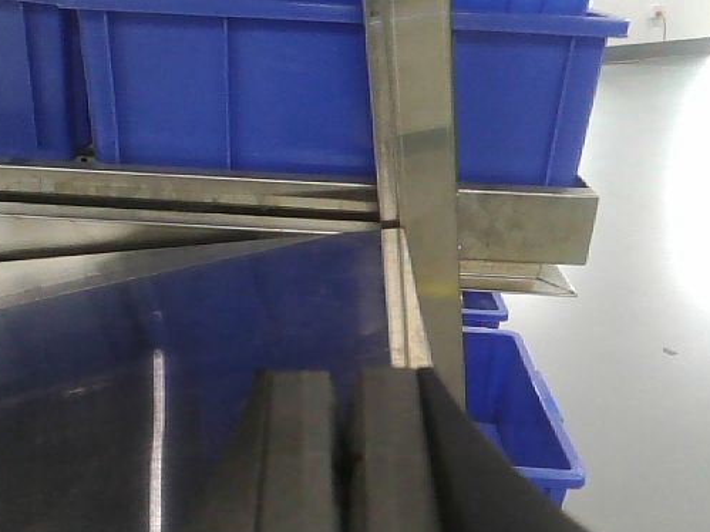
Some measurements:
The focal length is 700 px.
Which lies at the greater depth: the surface at (315, 313) or the surface at (656, 343)?
Answer:
The surface at (656, 343) is the farther one.
the depth at the surface at (567, 394)?
Answer:
Its depth is about 1.519 m.
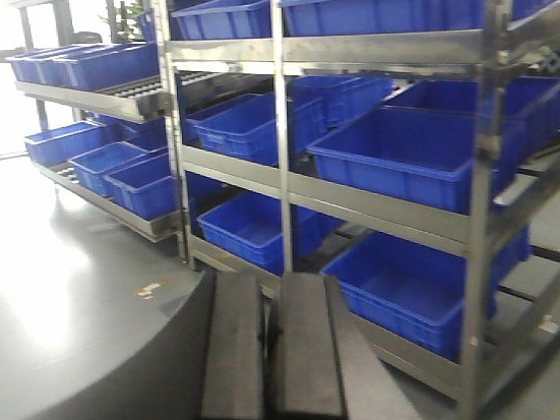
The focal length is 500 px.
Which lies at the greater depth: the surface at (490, 246) or the surface at (191, 243)?
Answer:
The surface at (191, 243) is the farther one.
the depth at the surface at (80, 271)?
Answer:
Its depth is about 2.169 m.
